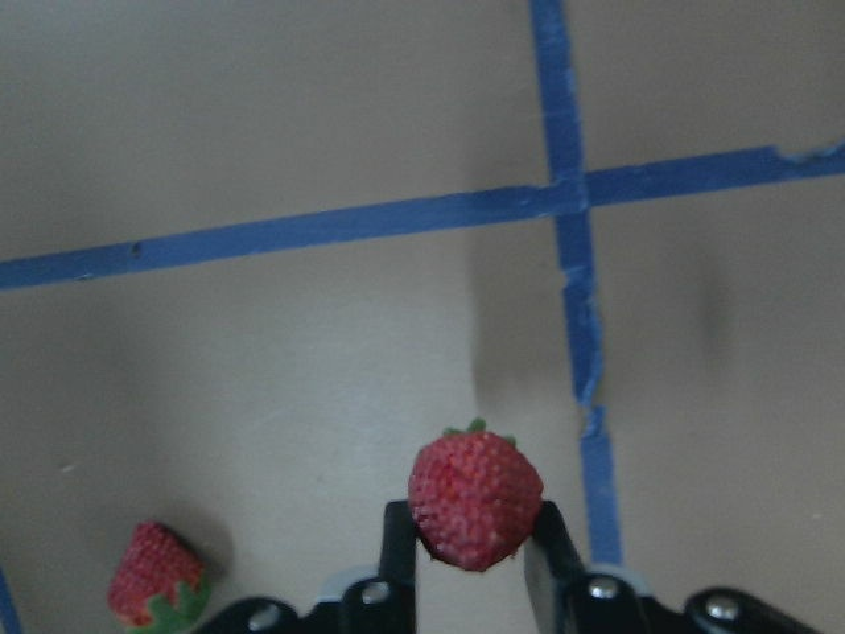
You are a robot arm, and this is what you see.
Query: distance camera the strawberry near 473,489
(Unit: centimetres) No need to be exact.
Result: 14 centimetres
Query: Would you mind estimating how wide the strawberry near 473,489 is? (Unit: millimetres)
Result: 31 millimetres
